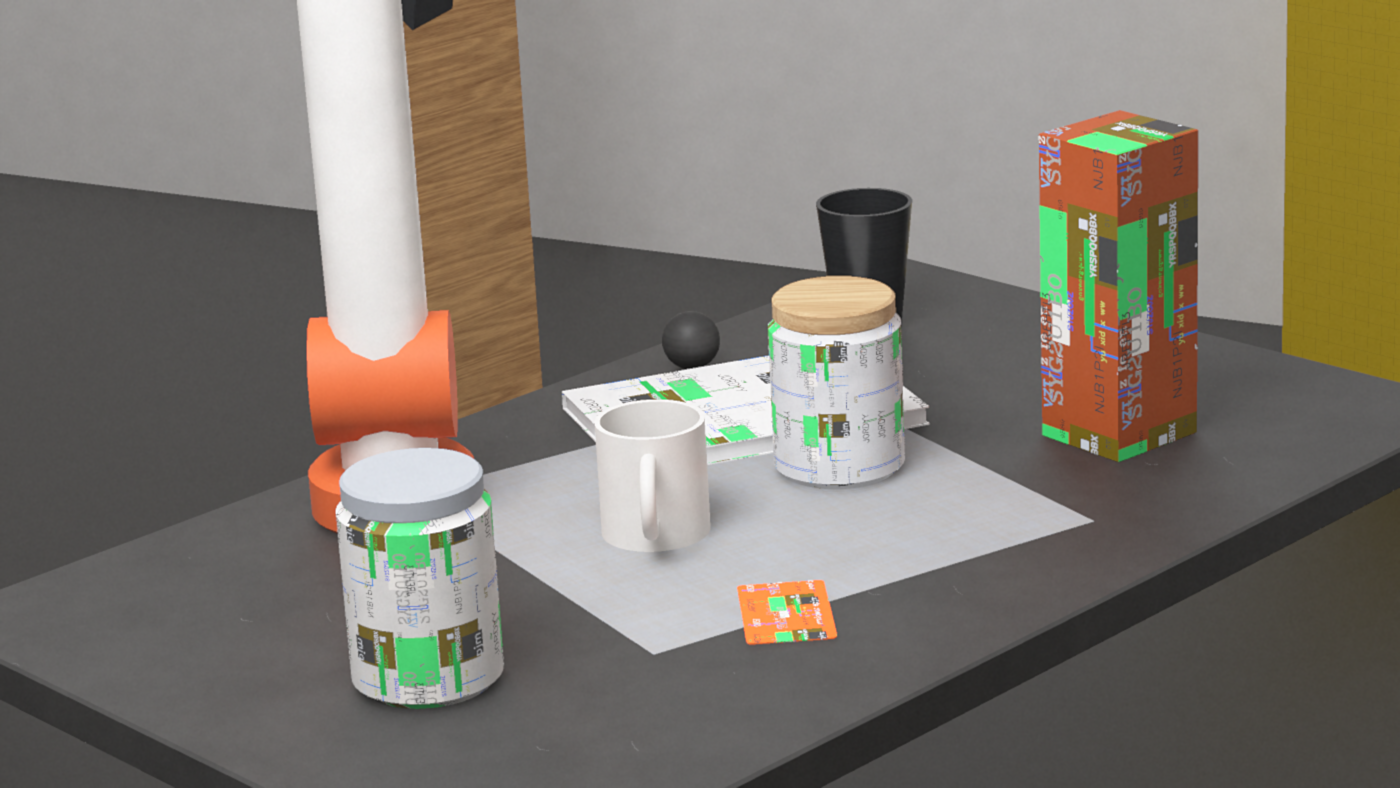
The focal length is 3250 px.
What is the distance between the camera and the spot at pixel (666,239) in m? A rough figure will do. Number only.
5.0

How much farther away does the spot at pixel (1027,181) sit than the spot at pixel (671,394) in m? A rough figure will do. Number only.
2.4

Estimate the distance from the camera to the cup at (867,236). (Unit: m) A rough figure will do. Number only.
2.4

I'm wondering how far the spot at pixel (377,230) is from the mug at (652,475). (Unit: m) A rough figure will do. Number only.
0.2

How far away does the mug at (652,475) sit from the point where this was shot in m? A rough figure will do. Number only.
2.0

